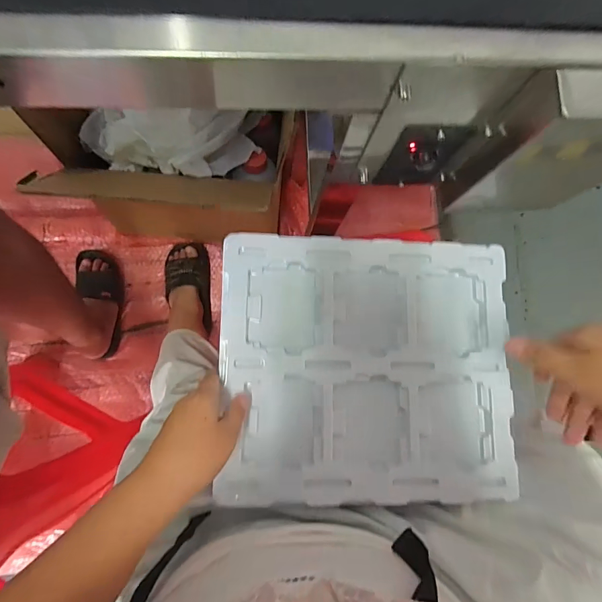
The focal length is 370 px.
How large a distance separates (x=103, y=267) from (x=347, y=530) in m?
0.810

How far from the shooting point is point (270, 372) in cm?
39.8

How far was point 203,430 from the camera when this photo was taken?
306 mm

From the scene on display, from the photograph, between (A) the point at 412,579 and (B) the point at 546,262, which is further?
(B) the point at 546,262

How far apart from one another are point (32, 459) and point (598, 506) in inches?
38.98

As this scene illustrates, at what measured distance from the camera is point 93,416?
2.452ft

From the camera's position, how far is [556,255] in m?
1.068

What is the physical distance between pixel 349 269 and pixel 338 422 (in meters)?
0.166

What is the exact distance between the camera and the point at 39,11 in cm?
58.0

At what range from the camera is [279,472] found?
0.384m

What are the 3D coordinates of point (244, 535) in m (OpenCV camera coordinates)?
(-0.054, 0.224, 0.359)

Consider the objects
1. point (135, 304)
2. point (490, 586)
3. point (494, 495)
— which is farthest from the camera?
point (135, 304)

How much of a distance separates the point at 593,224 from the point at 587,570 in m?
1.050

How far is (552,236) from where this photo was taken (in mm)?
1066

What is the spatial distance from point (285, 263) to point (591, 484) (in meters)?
0.427

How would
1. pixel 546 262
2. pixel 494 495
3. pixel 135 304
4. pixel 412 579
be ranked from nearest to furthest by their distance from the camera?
1. pixel 412 579
2. pixel 494 495
3. pixel 135 304
4. pixel 546 262

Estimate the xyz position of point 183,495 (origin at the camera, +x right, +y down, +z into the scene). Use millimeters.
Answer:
(-87, 144, 278)

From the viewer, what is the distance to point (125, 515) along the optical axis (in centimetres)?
25.6

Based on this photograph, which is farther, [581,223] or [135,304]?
[581,223]

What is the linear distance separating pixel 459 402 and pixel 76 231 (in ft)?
2.902

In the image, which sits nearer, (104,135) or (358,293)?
(358,293)

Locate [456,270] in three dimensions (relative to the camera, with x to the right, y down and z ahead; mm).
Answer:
(178, -35, 428)

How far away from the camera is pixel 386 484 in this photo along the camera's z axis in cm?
38.7
